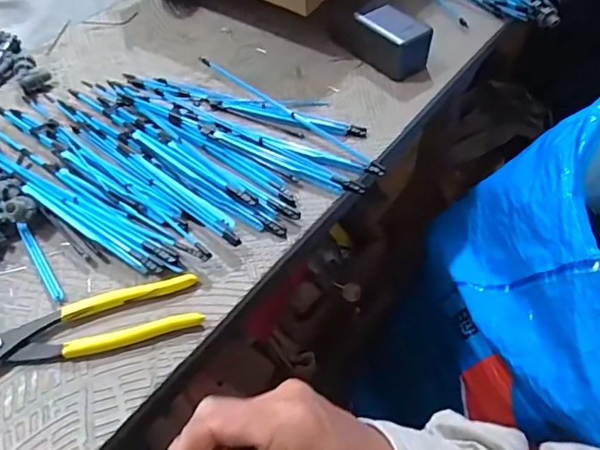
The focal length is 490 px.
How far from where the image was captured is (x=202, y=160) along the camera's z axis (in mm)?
476

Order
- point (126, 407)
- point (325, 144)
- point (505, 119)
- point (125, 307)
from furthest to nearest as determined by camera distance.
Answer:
point (505, 119) → point (325, 144) → point (125, 307) → point (126, 407)

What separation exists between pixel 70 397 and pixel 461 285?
0.444 metres

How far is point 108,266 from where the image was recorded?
420 mm

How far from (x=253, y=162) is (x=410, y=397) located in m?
0.569

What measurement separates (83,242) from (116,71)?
0.865 ft

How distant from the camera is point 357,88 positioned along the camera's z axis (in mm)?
559

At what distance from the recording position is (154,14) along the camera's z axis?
2.181 ft

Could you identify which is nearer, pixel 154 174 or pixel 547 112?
pixel 154 174

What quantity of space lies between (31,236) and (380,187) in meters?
0.914

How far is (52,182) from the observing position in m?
0.460

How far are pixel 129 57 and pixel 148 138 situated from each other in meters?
0.171

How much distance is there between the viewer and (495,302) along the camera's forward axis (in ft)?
1.826

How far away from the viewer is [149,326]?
0.382m

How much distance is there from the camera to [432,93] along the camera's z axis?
553 mm

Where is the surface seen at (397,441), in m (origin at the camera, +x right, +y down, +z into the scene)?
(0.052, 0.116, 0.262)

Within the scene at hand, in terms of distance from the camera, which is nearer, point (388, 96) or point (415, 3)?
point (388, 96)

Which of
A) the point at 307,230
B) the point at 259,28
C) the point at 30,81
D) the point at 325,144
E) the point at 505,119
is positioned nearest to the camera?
the point at 307,230

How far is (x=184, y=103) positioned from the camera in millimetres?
524

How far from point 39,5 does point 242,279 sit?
0.559m

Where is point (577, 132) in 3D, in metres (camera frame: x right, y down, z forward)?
(0.263, -0.088, 0.467)

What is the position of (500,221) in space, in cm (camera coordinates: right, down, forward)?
(23.0, -0.4, 56.3)

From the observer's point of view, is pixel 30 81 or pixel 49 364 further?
pixel 30 81
